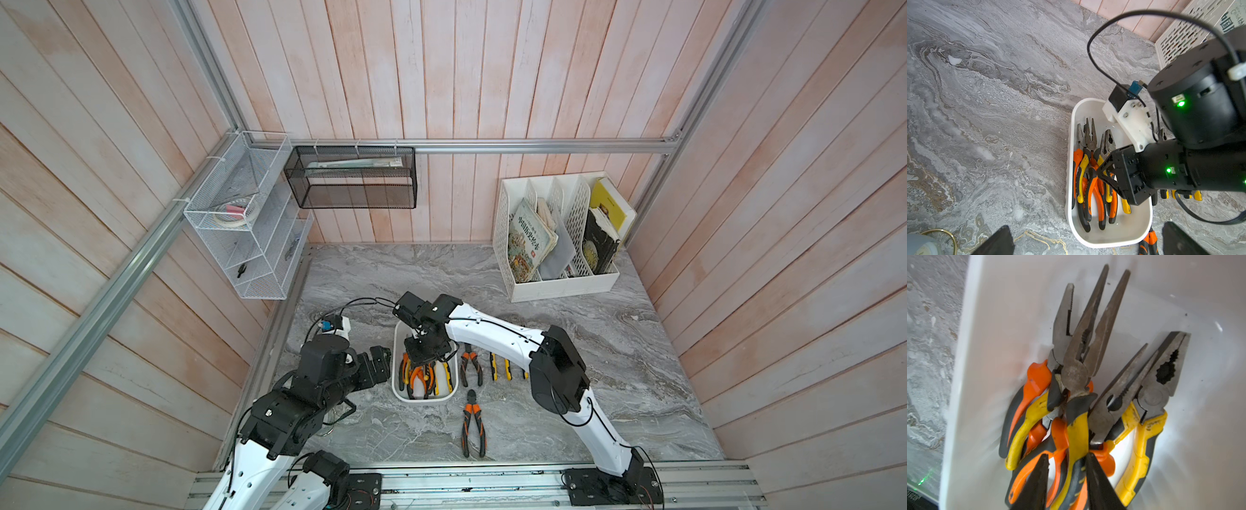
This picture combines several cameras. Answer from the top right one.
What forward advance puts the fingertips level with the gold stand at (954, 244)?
7.4 cm.

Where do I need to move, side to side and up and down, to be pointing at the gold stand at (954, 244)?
19.1 cm left; 13.5 cm down.

